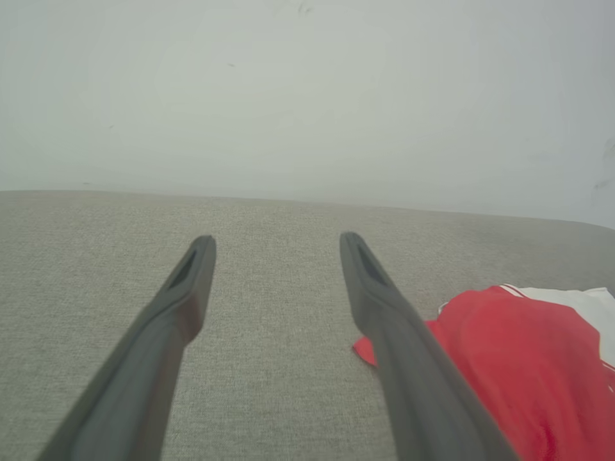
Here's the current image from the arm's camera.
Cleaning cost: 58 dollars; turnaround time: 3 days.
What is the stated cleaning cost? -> 58 dollars
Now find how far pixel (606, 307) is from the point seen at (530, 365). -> Between the point seen at (530, 365) and pixel (606, 307), the distance is 22.4 centimetres.
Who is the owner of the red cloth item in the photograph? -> The photo cannot show its owner.
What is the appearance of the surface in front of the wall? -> It is a plain grey surface that looks like woven fabric.
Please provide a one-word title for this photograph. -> Fabric
